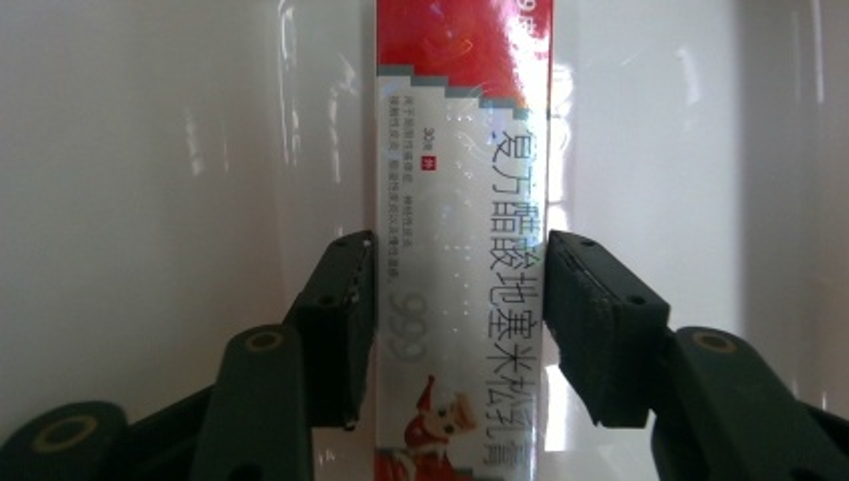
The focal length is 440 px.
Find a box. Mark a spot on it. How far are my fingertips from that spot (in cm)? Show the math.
Where the fingertips would meet: at (458, 265), depth ≈ 11.2 cm
Box: at (463, 51), depth ≈ 8.4 cm
Ahead = object depth - fingertip depth = 8.4 - 11.2 = -2.8 cm
Right of the fingertips ≈ -0.1 cm
Down from the fingertips ≈ -4.3 cm
Straight-line distance = √(ahead² + right² + down²) = √((-2.8)² + (-0.1)² + (-4.3)²) = 5.1 cm
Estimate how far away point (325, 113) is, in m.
0.126
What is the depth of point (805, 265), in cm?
13.0
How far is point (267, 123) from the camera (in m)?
0.127
